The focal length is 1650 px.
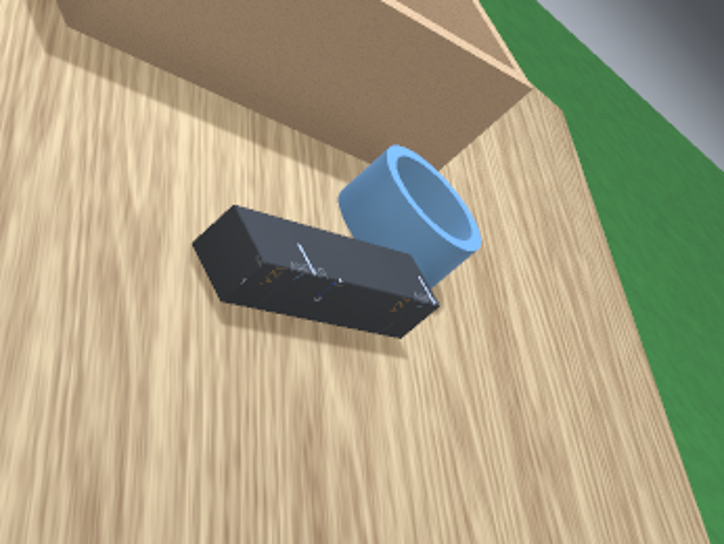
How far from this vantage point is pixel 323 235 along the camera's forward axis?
999mm

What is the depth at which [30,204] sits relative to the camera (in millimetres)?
844

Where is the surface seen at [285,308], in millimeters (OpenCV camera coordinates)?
(-45, 22, 972)

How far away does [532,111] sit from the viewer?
170.0 cm

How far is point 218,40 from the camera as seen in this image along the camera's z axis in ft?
3.524

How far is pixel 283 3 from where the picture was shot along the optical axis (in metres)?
1.070

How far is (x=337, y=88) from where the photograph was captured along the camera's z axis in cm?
116.3

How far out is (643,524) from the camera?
3.914ft

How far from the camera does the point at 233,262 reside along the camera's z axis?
3.046 ft

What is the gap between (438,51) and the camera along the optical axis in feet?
3.850
